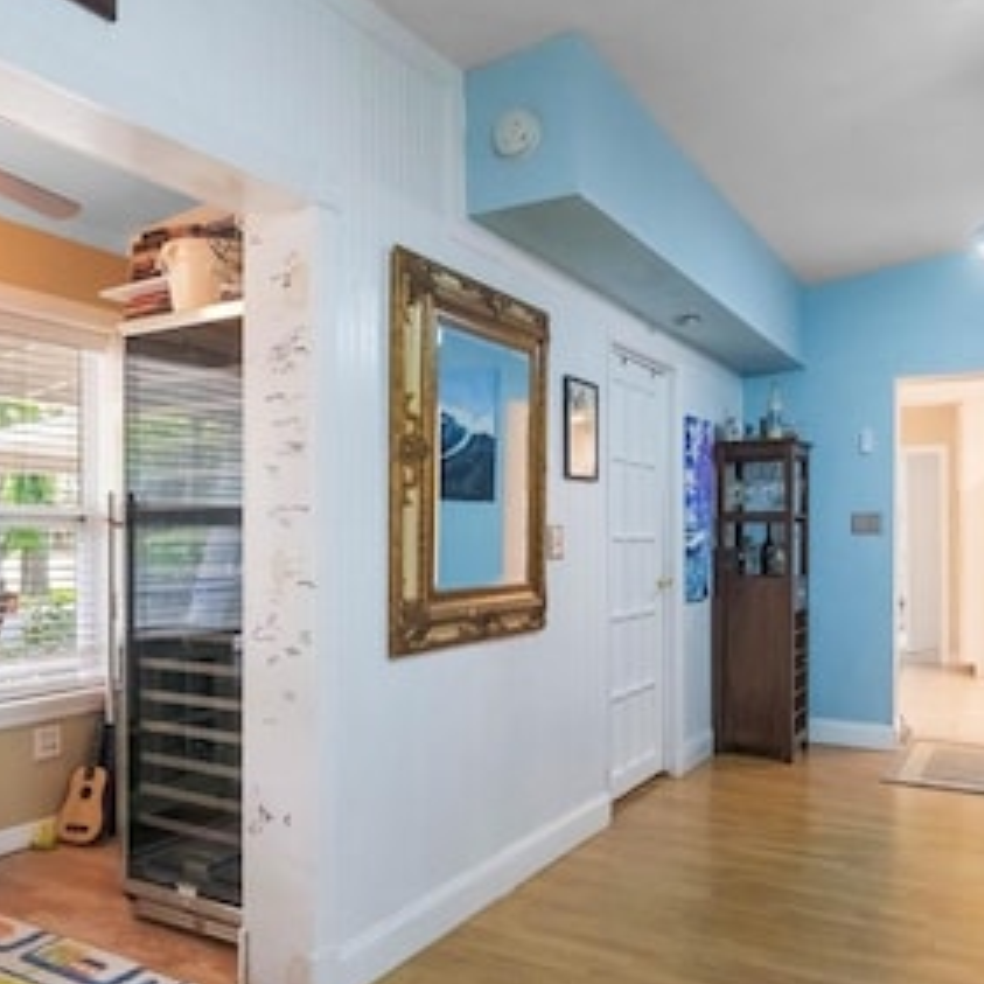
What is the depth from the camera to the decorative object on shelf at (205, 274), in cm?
298.2
